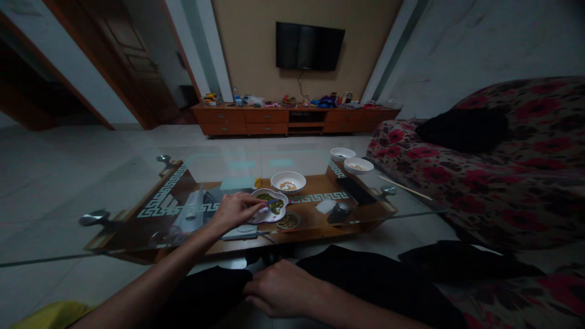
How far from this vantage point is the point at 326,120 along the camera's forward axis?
1968mm

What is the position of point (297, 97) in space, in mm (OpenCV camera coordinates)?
(98, -1192, 1889)

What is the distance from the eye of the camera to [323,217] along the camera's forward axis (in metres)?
0.74

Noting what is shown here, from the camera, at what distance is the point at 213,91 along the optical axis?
5.553ft

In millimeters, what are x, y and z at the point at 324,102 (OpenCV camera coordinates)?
(439, -1049, 1792)

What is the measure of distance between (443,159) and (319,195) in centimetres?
90.8

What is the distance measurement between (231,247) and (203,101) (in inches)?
74.97

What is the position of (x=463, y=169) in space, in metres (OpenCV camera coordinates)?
(0.971, 0.031, 0.794)

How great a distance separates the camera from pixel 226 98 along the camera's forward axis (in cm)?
180.4

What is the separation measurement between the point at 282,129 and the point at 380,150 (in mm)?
1213

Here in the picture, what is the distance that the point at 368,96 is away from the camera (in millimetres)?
2172

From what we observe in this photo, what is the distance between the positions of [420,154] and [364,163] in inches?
23.68

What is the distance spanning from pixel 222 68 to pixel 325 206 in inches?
83.87

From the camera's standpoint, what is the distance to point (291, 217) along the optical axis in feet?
2.39

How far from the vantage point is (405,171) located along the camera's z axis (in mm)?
1036

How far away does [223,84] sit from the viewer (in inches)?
66.14

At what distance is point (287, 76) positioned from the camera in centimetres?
181.1
